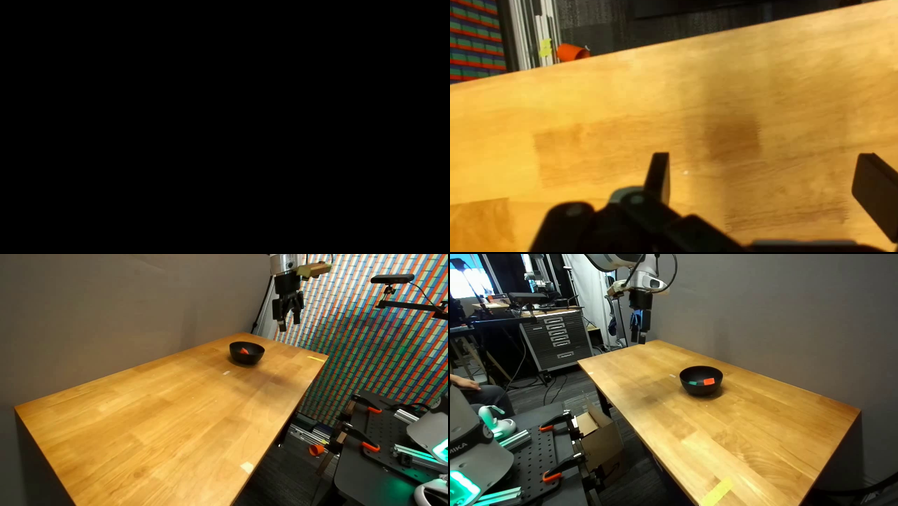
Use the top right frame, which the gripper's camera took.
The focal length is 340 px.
Q1. If I'm looking through this camera, how far away is point (696,65)? (Unit: centimeters) Reply in plain English.
A1. Point (696,65) is at a depth of 39cm.

Q2. What's the depth to point (695,210)? (Unit: centimeters) Reply in plain English.
A2. Judging by eye, point (695,210) is 40cm from the camera.

Q3. Estimate depth: point (542,27). (Unit: centimeters) Reply in plain English.
A3. The depth of point (542,27) is 124cm.

Q4. How far off is point (557,35) from whoever took this picture? (Unit: centimeters) Reply in plain English.
A4. The distance between the lens and point (557,35) is 126cm.

Q5. Would point (536,148) be farther from the viewpoint than point (450,65)?
A5. No

Q6. Measure point (536,148) to point (753,198), straight line. (Unit: centimeters) Reply in plain English.
A6. The Euclidean distance from point (536,148) to point (753,198) measures 28cm.

